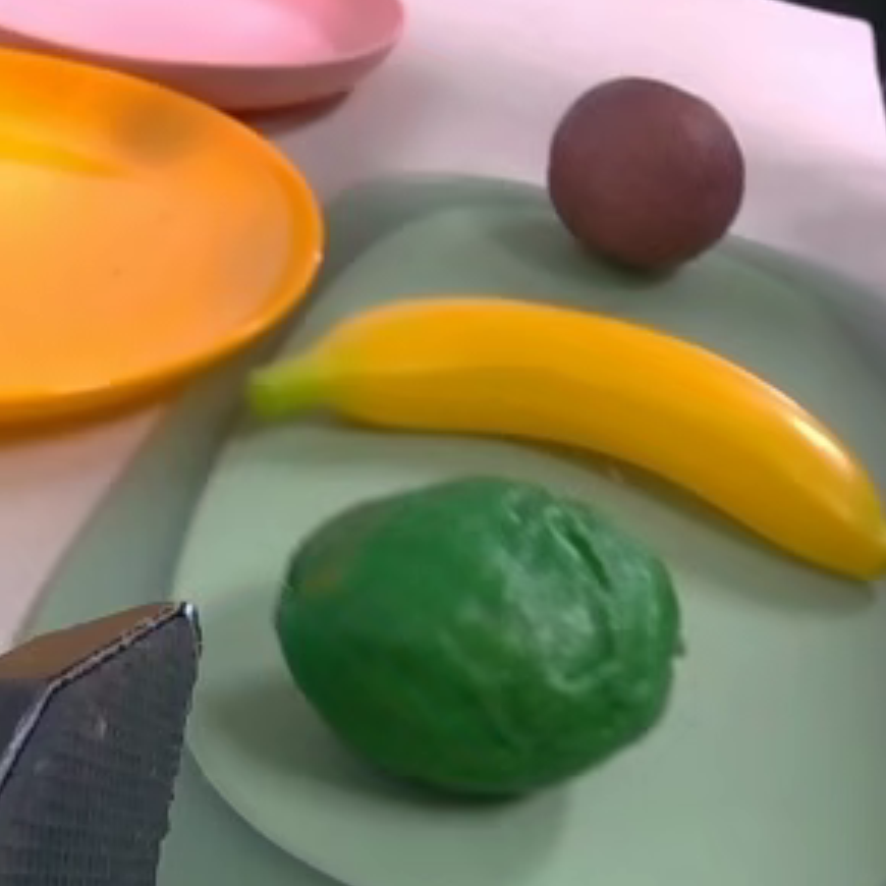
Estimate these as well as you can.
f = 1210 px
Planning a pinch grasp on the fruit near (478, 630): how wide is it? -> 2.5 inches.
